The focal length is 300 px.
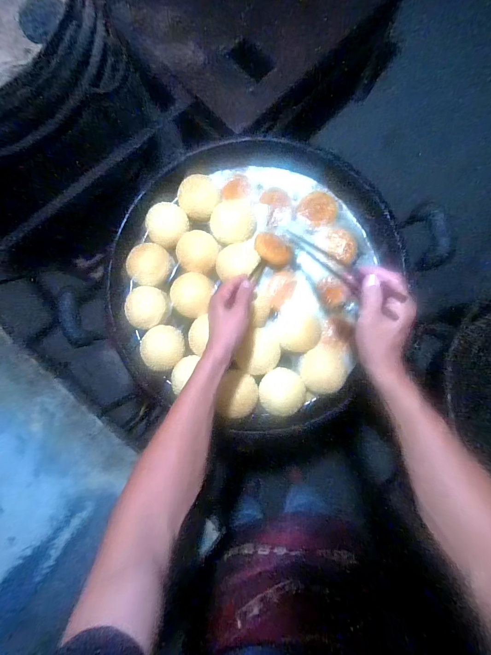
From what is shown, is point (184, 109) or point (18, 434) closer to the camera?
point (18, 434)

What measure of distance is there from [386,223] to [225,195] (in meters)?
0.35

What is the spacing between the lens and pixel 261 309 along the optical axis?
2.010 ft

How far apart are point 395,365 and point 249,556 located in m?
0.54

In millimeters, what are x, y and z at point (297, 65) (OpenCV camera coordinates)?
(160, -805, 917)

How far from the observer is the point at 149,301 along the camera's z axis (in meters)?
0.62

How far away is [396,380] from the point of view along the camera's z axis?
0.38 meters

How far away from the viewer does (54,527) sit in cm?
52.3

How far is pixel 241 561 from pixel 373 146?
0.89 m

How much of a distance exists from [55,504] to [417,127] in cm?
94.1

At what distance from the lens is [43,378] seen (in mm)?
562

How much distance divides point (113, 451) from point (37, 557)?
0.772ft

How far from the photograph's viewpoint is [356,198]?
659 millimetres

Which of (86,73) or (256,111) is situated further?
(256,111)

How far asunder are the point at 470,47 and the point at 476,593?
71.2 centimetres

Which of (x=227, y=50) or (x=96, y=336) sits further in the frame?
(x=227, y=50)

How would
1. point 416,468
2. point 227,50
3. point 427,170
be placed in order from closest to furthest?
1. point 416,468
2. point 427,170
3. point 227,50

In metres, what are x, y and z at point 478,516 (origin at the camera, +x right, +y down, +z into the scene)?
(0.243, 0.197, 0.312)

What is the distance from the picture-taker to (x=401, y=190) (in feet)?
1.94

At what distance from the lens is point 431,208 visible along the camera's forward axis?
1.852 feet

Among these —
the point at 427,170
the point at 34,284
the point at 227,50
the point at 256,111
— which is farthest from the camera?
the point at 256,111

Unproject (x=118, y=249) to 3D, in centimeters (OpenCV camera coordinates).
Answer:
(-27.7, -16.9, 64.9)

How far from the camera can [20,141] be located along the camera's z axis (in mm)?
646
